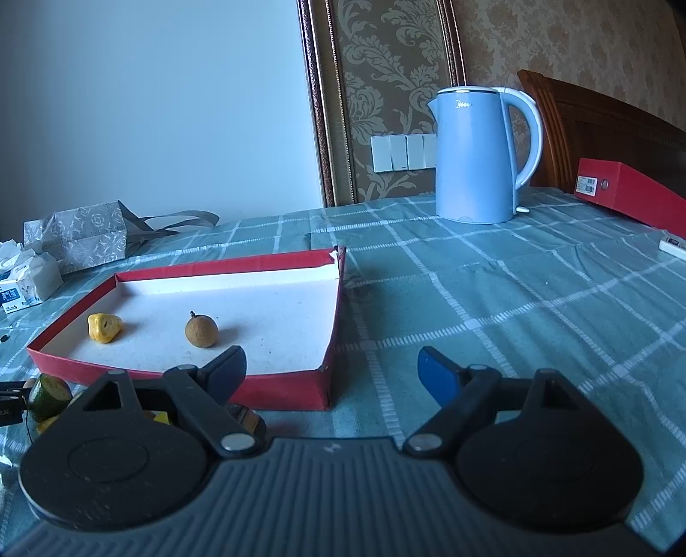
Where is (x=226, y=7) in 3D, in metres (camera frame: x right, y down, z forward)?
(-0.275, -0.702, 0.590)

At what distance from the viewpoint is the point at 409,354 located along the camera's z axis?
22.7 centimetres

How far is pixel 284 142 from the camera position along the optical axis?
0.76 meters

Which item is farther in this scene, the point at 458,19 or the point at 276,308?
the point at 458,19

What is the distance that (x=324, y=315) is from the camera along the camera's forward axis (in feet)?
0.94

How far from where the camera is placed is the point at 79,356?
250 mm

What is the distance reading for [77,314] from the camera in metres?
0.29

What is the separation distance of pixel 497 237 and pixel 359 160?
16.49 inches

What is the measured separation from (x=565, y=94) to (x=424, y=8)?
53.1cm

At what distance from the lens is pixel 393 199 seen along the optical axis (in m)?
0.67

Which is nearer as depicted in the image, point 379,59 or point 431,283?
point 431,283

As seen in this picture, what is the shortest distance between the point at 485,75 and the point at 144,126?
970mm

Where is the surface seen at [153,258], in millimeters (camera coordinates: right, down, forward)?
(-318, -26, 513)

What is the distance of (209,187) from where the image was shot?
778mm

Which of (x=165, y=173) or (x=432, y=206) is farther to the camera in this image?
(x=165, y=173)

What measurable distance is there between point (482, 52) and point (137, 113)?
3.250 ft

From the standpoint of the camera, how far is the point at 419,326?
0.848ft

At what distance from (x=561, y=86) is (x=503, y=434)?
114.8 centimetres

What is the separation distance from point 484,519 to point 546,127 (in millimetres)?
993

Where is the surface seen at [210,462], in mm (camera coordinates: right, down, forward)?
(-23, 36, 50)

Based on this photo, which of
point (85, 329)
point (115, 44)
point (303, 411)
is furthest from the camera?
point (115, 44)

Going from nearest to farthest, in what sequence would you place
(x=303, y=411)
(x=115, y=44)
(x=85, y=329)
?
(x=303, y=411), (x=85, y=329), (x=115, y=44)

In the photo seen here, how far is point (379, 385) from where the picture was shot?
0.20m
